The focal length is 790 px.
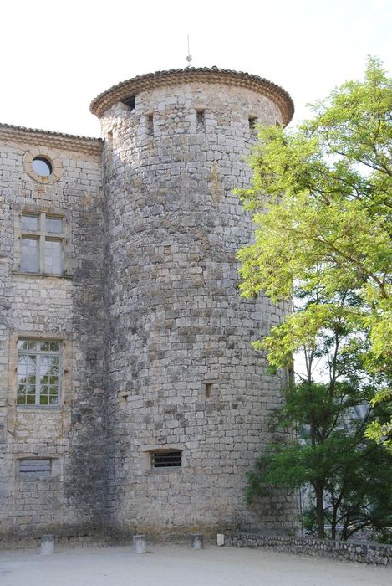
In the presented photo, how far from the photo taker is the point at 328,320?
1307cm

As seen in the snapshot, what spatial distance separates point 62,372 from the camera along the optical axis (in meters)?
18.1

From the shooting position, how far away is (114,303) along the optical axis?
18.2 metres

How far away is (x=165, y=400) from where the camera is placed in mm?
16781

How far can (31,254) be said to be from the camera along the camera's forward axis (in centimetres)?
1861

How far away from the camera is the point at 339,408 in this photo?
15.2 m

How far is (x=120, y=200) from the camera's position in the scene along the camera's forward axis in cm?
1861

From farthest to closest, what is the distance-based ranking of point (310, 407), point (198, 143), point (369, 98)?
1. point (198, 143)
2. point (310, 407)
3. point (369, 98)

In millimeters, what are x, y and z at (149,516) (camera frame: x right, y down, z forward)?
(-970, 4632, 16359)

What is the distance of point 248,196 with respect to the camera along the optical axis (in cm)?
1432

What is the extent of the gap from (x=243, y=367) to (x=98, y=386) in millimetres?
3568

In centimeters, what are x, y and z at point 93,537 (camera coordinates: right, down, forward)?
(-227, 538, 1742)

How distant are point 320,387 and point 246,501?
2897 mm

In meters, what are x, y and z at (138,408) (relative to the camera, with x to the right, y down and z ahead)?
(-1.25, 2.50, 17.06)

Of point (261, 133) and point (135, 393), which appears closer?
point (261, 133)

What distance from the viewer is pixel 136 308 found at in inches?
694

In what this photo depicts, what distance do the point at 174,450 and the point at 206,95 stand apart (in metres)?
8.14

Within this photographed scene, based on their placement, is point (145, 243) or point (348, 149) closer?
point (348, 149)

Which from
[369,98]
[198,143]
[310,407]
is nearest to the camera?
[369,98]

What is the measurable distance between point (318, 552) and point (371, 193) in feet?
20.2

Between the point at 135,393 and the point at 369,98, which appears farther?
the point at 135,393

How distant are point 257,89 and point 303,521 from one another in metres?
10.0

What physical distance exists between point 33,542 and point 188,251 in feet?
23.1
